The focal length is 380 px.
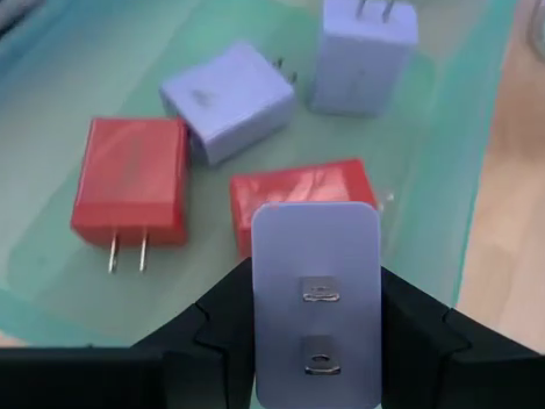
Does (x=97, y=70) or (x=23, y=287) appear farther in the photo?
(x=97, y=70)

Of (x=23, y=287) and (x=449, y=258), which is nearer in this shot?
(x=23, y=287)

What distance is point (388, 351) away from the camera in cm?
8.0

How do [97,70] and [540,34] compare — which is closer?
[97,70]

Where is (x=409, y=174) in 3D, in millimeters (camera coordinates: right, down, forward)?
(77, -17, 211)

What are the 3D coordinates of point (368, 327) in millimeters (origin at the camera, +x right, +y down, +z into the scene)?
(20, 26, 79)

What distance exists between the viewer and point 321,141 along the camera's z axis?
0.215 m

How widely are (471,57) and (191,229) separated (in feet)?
0.723

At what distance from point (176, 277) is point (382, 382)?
0.380 ft

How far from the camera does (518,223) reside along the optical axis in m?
0.203

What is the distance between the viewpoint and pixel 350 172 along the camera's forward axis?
151mm

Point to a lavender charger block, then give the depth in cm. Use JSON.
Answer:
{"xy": [313, 301], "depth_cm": 7.9}

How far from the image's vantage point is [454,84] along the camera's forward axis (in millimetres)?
244

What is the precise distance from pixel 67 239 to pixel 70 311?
0.034m

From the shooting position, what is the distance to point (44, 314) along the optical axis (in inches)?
6.39

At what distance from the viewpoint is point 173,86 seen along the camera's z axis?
18.6 centimetres

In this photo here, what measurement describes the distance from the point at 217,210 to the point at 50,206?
82 millimetres

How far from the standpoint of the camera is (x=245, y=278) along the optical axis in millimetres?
89
